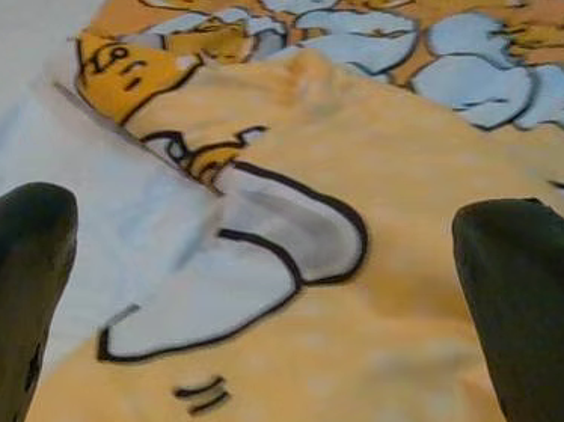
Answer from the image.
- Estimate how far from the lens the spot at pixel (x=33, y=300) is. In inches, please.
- 3.2 inches
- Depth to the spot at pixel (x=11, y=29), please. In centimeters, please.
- 65.9 centimeters
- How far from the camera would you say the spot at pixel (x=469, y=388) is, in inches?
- 10.1 inches
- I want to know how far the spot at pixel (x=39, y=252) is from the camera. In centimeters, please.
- 8.4 centimeters
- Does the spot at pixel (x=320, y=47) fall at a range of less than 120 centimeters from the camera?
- yes
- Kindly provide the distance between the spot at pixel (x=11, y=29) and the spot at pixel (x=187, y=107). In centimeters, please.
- 35.3 centimeters
